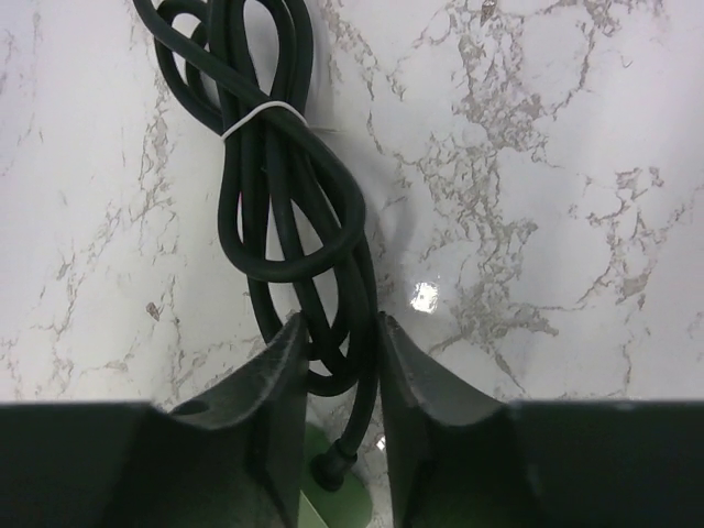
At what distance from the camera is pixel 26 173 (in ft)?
0.84

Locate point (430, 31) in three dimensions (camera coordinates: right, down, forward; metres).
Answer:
(0.030, -0.087, 0.159)

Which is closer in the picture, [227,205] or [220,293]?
[227,205]

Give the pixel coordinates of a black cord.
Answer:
(281, 187)

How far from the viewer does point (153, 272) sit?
0.687ft

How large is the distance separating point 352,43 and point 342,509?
0.17 meters

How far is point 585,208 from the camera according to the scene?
136 millimetres

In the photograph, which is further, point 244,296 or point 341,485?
point 244,296

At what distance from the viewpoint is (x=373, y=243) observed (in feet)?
0.54

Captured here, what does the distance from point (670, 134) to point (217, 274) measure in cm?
17.5

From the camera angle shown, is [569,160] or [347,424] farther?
[347,424]

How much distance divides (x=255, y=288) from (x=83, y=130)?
0.540 feet

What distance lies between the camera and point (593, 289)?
134 mm

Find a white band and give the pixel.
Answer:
(273, 103)

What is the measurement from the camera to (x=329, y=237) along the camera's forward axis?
0.467ft

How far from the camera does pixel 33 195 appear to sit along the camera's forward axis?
0.824 feet

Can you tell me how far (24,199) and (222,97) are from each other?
18.0cm

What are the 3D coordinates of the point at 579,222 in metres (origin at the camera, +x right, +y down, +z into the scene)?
(0.073, -0.014, 0.137)

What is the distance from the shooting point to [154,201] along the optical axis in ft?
0.69
